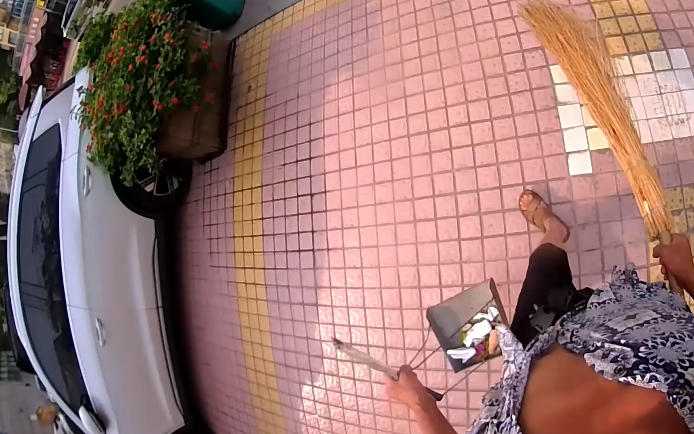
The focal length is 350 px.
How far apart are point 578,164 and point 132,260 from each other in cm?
287.9

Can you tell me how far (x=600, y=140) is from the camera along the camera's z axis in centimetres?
113.6

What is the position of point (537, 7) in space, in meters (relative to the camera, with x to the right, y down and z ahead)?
(0.653, -0.741, 0.927)

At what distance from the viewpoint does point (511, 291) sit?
4.451 feet

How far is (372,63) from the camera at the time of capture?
70.68 inches

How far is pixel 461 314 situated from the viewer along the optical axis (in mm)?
1160

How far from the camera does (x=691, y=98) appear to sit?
0.873 m

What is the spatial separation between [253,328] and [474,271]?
1544 millimetres

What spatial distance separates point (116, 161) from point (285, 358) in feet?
5.487

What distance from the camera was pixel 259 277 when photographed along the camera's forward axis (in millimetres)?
2225

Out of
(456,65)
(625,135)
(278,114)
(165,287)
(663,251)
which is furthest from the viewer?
(165,287)

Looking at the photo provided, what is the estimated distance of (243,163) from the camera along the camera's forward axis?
2362 millimetres

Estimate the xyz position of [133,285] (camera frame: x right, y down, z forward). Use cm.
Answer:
(-164.7, 54.6, 226.4)

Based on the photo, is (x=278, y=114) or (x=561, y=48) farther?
(x=278, y=114)

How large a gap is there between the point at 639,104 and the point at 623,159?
794 millimetres

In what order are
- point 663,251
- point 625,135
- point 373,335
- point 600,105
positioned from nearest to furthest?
1. point 663,251
2. point 625,135
3. point 600,105
4. point 373,335

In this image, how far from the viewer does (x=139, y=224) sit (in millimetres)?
2295

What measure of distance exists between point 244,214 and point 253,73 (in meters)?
1.046

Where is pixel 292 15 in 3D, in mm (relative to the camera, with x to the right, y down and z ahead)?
(-458, -1472, 2261)

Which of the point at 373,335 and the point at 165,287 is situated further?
the point at 165,287

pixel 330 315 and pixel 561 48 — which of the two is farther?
pixel 330 315

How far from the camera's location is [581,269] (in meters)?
1.181

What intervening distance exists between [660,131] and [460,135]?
3.132 feet
